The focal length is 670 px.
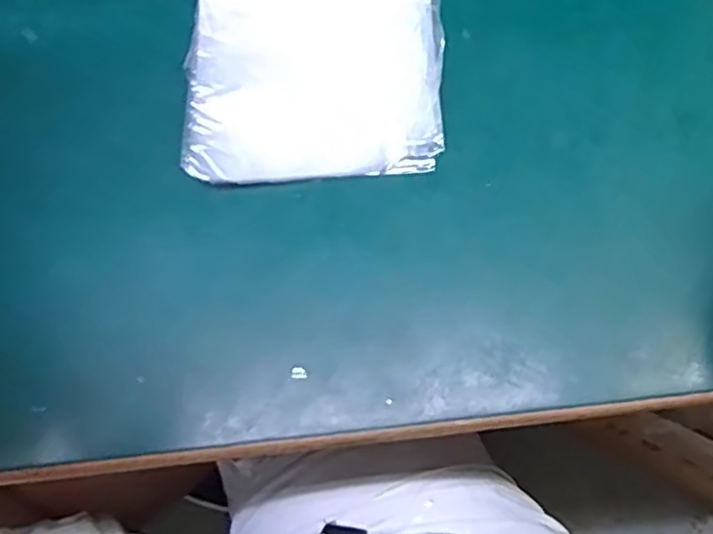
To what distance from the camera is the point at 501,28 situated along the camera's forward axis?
412 millimetres

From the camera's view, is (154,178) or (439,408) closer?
(439,408)

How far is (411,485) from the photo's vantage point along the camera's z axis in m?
0.47

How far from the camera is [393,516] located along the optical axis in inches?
18.12

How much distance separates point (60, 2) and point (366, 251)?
0.868ft

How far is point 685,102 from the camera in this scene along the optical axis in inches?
14.81

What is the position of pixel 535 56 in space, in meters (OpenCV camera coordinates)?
(0.114, -0.134, 0.401)

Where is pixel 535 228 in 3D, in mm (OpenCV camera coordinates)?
(105, -22, 374)

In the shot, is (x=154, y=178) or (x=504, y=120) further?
(x=154, y=178)

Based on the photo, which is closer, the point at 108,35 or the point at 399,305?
the point at 399,305

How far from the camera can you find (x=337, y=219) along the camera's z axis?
39.4 cm

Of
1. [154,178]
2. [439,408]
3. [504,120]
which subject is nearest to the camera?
[439,408]

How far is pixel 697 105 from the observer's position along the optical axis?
0.37 m

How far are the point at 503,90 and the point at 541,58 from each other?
36 mm

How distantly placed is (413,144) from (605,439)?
61.6 cm

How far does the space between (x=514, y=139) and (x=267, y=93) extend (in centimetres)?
15.1

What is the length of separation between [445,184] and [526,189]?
0.05m

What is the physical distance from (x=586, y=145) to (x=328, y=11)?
0.599ft

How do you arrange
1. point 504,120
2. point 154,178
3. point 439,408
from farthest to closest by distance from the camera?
point 154,178 → point 504,120 → point 439,408

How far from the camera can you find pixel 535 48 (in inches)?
15.88

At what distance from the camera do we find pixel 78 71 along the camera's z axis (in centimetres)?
46.3

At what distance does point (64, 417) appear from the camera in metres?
0.42

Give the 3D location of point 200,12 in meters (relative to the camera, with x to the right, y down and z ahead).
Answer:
(-0.092, -0.159, 0.436)
